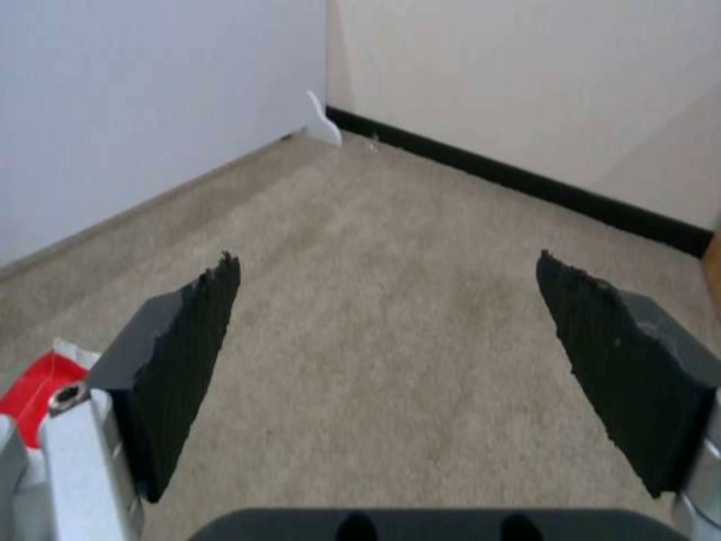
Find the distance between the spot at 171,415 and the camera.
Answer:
It's about 0.085 metres away.
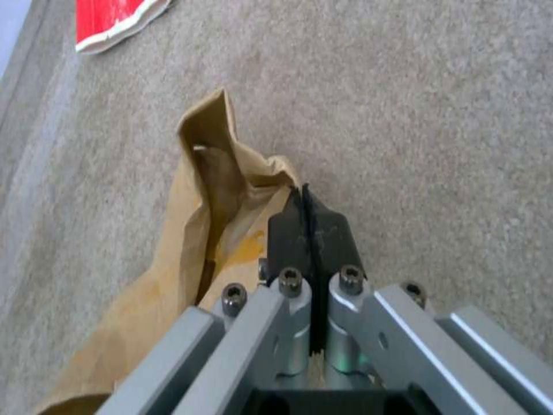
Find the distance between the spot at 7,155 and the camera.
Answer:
It's about 0.476 metres away.
